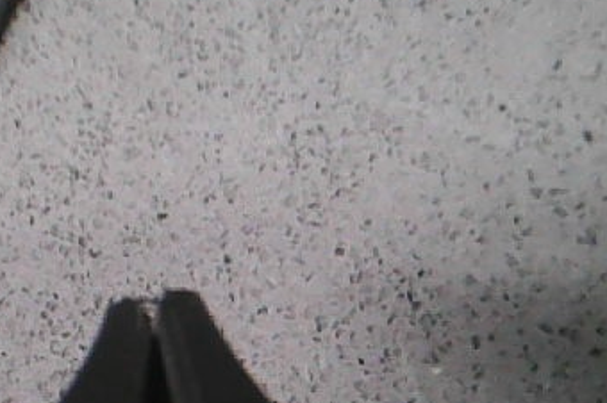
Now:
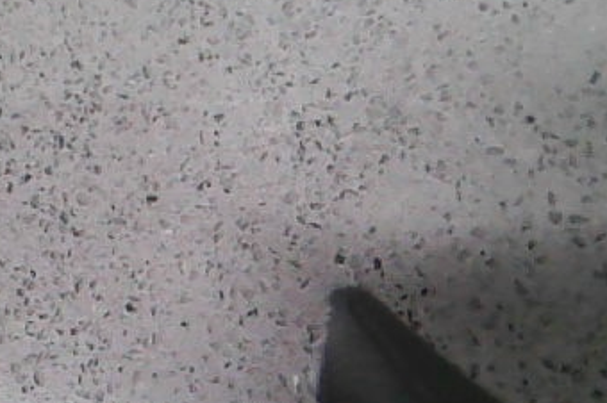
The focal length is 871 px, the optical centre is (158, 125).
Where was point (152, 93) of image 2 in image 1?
[157, 123]
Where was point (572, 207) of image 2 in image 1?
[550, 181]
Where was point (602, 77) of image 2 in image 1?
[564, 63]
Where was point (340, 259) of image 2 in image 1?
[339, 251]
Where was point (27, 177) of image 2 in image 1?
[47, 209]
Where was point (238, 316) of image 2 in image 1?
[248, 315]
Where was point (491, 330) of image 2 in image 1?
[488, 302]
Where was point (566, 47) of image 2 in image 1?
[527, 42]
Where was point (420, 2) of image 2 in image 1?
[392, 19]
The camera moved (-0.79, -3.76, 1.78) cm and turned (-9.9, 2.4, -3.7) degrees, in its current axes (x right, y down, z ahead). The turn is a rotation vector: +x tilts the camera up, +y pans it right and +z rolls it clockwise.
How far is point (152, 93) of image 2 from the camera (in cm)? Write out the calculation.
Same point in image 1: (157, 123)
Lens distortion: small
Corrected for the turn = (157, 123) rotated by (9.9, -2.4, 3.7) degrees = (125, -30)
Parallax in y = -30 - 93 = -123 px
Pixels from centre = -30 - 125 = -155 px
Depth = (focal length × move down - pixels from centre × move ahead) / parallax = (871 × (-3.76) - (-155) × 1.78) / (-123) = (-3274.96 - (-275.9)) / (-123) = -2999.06 / (-123) = 24.4 cm
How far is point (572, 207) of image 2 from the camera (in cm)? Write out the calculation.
Same point in image 1: (550, 181)
Lens distortion: small
Corrected for the turn = (550, 181) rotated by (9.9, -2.4, 3.7) degrees = (508, 54)
Parallax in y = 54 - 207 = -153 px
Pixels from centre = 54 - 125 = -71 px
Depth = (focal length × move down - pixels from centre × move ahead) / parallax = (871 × (-3.76) - (-71) × 1.78) / (-153) = (-3274.96 - (-126.38)) / (-153) = -3148.58 / (-153) = 20.6 cm
